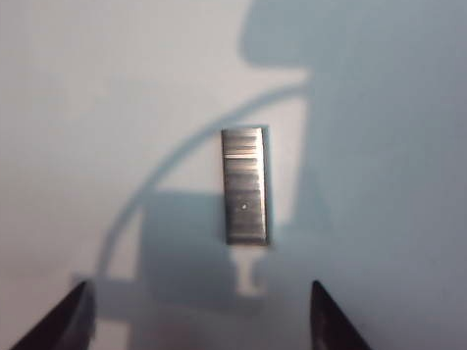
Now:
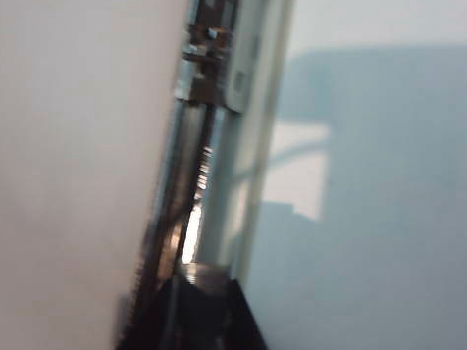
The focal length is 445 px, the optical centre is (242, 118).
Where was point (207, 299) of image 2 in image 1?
moved
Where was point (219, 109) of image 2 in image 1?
out of view
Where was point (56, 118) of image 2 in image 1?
out of view
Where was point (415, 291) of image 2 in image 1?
[52, 56]
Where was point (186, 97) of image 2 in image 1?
out of view
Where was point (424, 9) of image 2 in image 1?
out of view
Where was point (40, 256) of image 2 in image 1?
out of view
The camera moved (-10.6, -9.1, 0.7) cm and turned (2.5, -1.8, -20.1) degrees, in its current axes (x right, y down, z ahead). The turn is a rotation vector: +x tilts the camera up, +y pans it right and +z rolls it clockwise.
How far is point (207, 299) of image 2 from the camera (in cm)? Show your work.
Match in image 1: it moved, so can't triangulate
Estimated depth ≈ 9.7 cm
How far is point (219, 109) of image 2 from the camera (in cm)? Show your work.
Match in image 1: out of view, so can't triangulate
Estimated depth ≈ 13.9 cm
